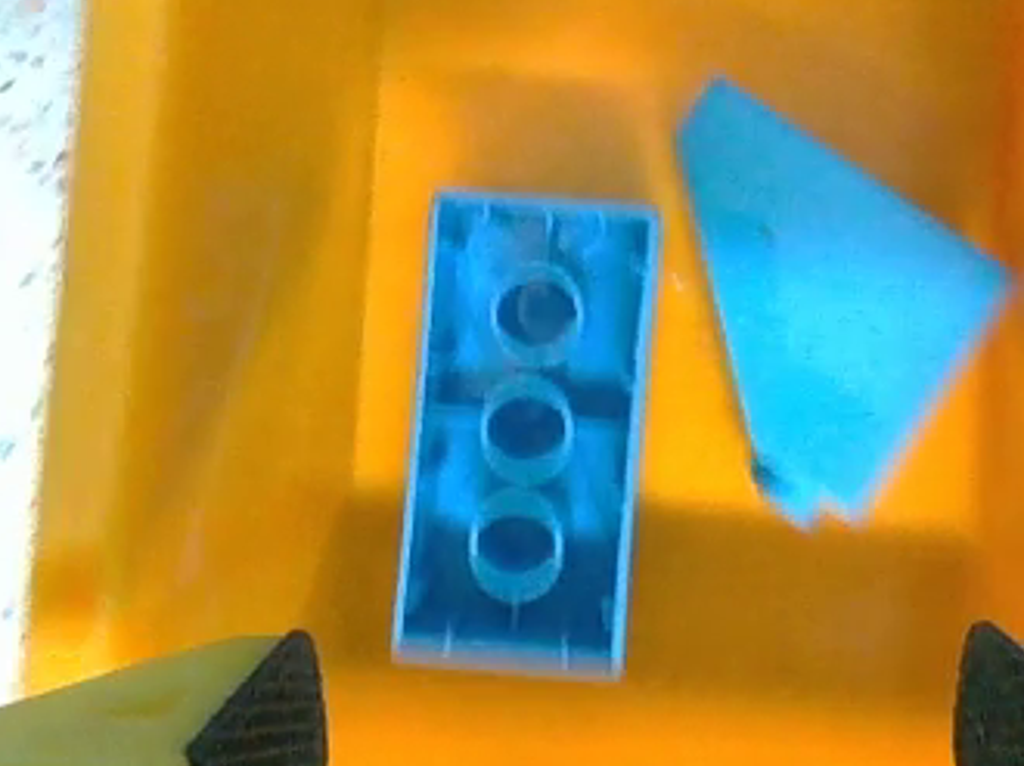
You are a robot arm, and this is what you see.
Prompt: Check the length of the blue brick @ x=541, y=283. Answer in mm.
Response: about 64 millimetres

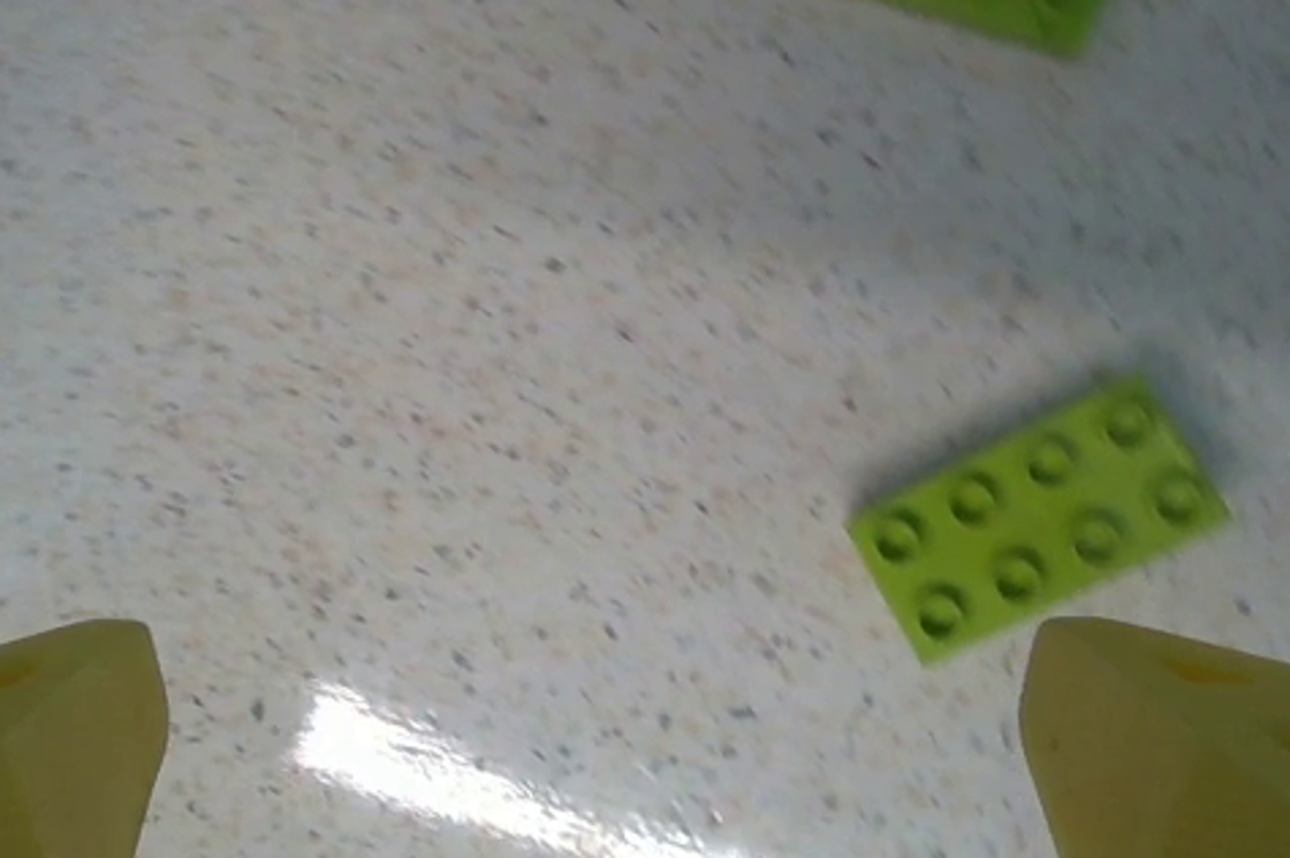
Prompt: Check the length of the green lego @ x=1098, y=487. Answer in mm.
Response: about 63 millimetres

